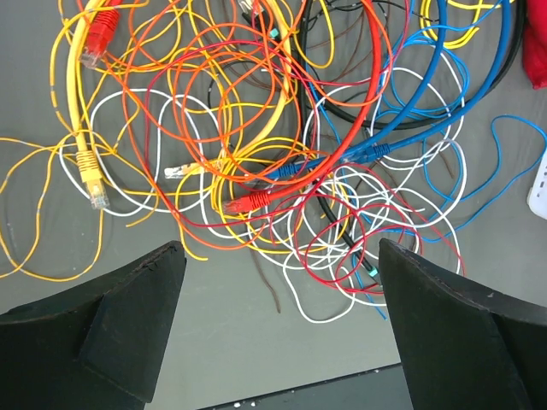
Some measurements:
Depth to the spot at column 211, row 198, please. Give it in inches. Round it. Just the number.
11
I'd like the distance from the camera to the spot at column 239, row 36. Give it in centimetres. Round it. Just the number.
27
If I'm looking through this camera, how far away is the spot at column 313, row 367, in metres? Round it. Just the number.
0.33
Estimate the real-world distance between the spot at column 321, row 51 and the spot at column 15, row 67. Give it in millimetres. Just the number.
233
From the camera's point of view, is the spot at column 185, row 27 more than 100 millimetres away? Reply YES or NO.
YES
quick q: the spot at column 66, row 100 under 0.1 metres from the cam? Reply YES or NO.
NO
